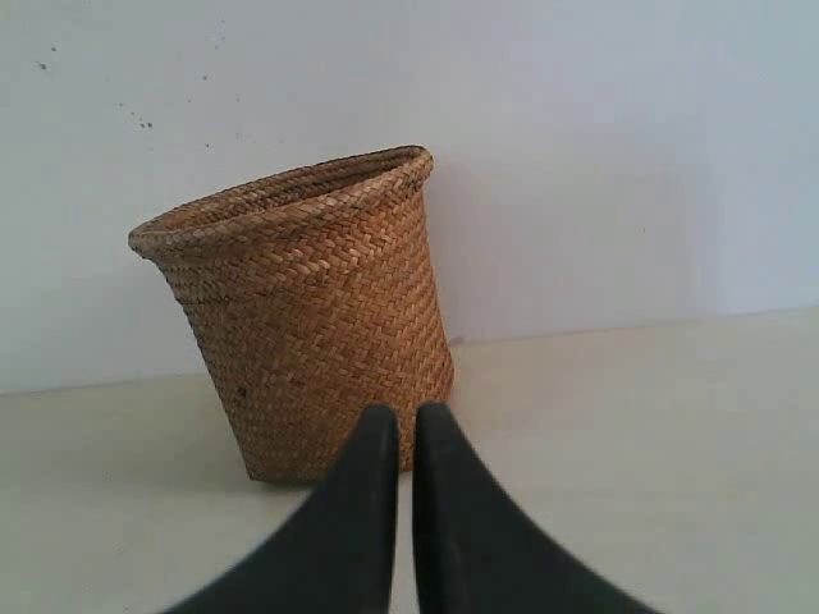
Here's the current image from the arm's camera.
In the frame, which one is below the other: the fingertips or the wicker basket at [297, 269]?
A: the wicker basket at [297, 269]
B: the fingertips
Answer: B
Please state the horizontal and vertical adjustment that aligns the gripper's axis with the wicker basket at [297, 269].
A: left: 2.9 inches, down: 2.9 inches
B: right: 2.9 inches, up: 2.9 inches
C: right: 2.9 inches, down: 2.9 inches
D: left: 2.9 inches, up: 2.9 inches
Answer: A
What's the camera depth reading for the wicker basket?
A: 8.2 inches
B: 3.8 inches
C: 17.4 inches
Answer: C
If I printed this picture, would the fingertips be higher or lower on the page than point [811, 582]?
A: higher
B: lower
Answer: A
